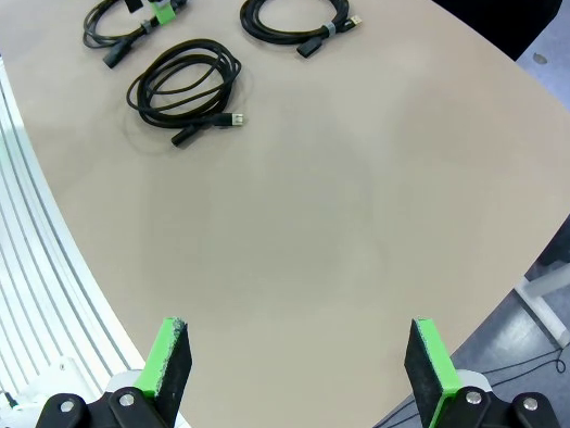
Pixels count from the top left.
Q1. Work out how far the surface at (397, 2) is from the surface at (338, 218).
[A] 695 millimeters
[B] 362 millimeters
A1. [B]

Q2. Can you tell if the surface at (397, 2) is closer to the camera than the surface at (309, 376)?
[A] No
[B] Yes
A2. [A]

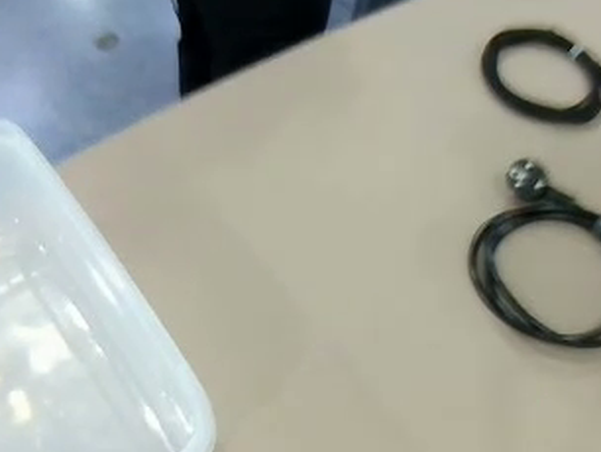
Q3. Work out how far the surface at (431, 256) is from the surface at (250, 266).
[A] 1032 millimeters
[B] 290 millimeters
[C] 154 millimeters
[D] 547 millimeters
A3. [C]

Q4. Can you tell if the surface at (250, 266) is closer to the camera than the surface at (158, 388)?
[A] No
[B] Yes
A4. [A]

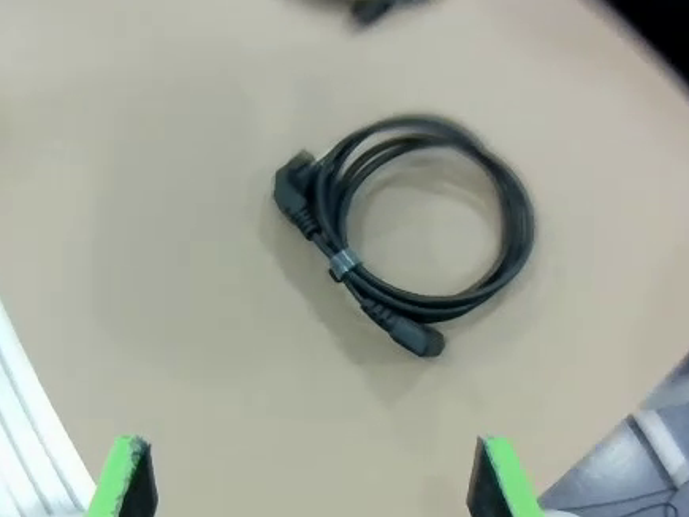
Q5. Work out how far the surface at (567, 462) is from the surface at (19, 183).
[A] 661 millimeters
[B] 464 millimeters
A5. [B]

Q6. Can you tell if the surface at (132, 406) is closer to the camera than the surface at (620, 233)?
[A] Yes
[B] No
A6. [A]

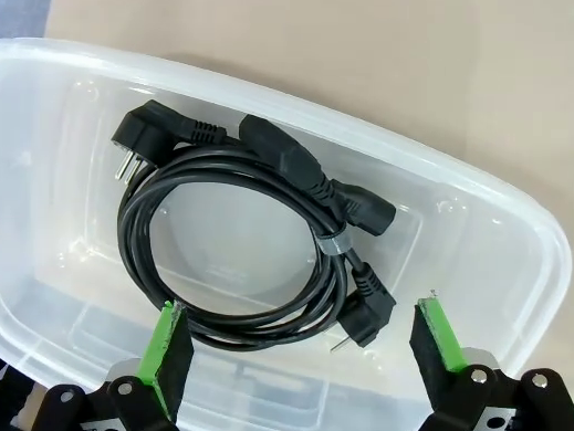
Q7. Work out how far the surface at (296, 91) is from the surface at (489, 70).
[A] 69 millimeters
[B] 130 millimeters
A7. [B]

Q8. Can you tell if the surface at (296, 91) is closer to the camera than the surface at (455, 365)?
[A] No
[B] Yes
A8. [A]

